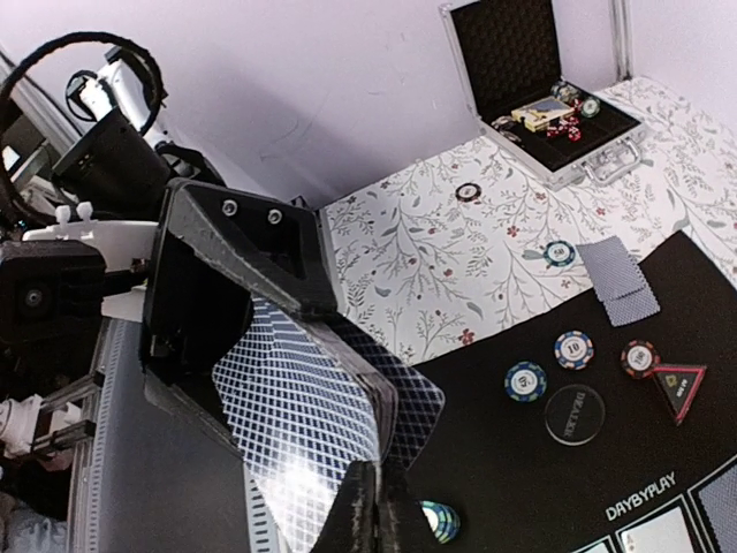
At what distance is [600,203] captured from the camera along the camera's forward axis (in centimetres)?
46.3

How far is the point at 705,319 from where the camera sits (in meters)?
0.306

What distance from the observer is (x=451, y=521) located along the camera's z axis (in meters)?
0.295

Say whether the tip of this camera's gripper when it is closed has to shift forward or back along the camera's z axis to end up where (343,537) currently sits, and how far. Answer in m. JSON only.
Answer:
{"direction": "back", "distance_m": 0.033}

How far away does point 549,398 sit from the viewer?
1.145 ft

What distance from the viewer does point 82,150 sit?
0.169m

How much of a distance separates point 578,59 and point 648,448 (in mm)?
691

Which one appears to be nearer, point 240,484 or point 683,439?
point 683,439

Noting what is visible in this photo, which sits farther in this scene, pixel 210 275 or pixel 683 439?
pixel 683 439

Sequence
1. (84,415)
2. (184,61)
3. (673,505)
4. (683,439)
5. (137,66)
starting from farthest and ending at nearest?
(84,415) → (184,61) → (137,66) → (683,439) → (673,505)

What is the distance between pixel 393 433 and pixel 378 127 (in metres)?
0.651

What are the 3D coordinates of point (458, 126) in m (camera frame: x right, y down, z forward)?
(0.167, -0.280, 0.693)

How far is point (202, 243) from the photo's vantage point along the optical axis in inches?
5.19

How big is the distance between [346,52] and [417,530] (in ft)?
2.121

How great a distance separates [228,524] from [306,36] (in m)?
0.695

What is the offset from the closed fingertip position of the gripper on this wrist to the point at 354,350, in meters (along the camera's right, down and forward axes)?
(-0.006, -0.031, 0.013)

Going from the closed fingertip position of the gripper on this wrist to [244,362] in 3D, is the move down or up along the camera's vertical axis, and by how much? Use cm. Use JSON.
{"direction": "up", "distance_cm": 2.0}

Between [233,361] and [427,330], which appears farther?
[427,330]

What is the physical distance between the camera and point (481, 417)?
1.200 ft

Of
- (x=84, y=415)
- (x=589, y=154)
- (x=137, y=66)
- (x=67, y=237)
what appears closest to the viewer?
(x=67, y=237)

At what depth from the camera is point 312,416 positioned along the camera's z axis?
4.15 inches

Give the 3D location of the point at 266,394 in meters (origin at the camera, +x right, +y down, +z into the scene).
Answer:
(-0.034, 0.040, 0.123)

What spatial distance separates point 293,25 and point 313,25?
0.106ft

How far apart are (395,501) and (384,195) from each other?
1.973 ft

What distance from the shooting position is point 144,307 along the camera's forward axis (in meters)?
0.165

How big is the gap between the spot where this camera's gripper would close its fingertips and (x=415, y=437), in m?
0.015

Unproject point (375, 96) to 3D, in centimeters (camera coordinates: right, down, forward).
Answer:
(0.9, -30.6, 62.8)
